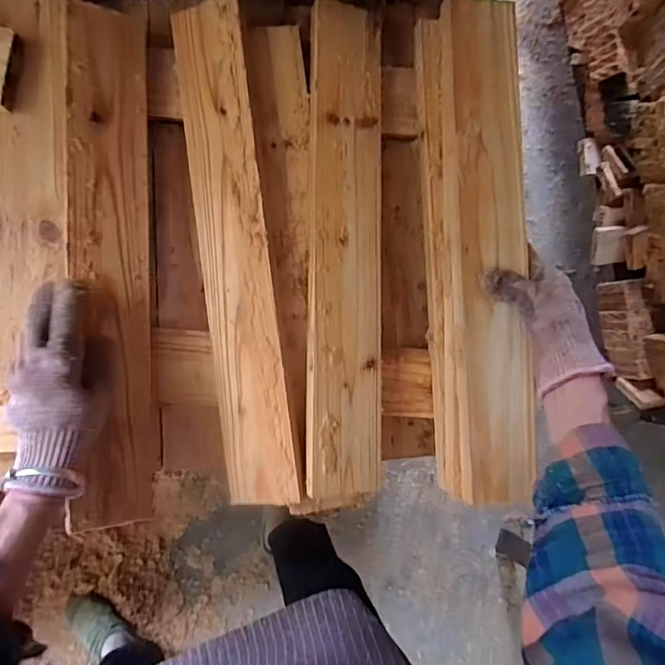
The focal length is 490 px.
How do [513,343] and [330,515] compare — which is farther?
[330,515]

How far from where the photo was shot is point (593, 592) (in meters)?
0.335

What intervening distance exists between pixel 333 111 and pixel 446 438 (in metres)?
0.345

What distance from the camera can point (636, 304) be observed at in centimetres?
96.8

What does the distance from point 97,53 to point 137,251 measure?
18.7cm

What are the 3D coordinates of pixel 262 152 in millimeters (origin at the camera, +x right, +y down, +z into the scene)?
(-69, -176, 464)

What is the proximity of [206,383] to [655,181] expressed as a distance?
86.4 cm

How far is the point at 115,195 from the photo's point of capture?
1.459 feet

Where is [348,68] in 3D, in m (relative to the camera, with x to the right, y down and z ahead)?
(0.015, -0.265, 0.480)

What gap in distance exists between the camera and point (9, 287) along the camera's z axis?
439 mm

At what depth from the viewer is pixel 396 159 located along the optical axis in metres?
0.535

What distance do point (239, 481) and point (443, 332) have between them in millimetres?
249

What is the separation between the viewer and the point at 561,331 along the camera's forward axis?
44.0 cm

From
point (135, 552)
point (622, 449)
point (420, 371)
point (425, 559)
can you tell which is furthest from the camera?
point (425, 559)

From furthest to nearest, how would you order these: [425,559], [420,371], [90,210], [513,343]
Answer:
[425,559] → [420,371] → [513,343] → [90,210]

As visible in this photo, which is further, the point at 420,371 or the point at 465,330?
the point at 420,371

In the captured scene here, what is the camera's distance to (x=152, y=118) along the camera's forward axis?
0.485 meters

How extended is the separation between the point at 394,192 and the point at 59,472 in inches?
16.60

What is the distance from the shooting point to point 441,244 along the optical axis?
497mm

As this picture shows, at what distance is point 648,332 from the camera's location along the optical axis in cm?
96.2

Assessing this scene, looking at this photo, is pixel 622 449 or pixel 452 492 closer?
pixel 622 449

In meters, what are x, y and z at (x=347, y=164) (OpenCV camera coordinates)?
(0.015, -0.167, 0.478)

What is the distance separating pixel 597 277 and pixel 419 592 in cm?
89.0
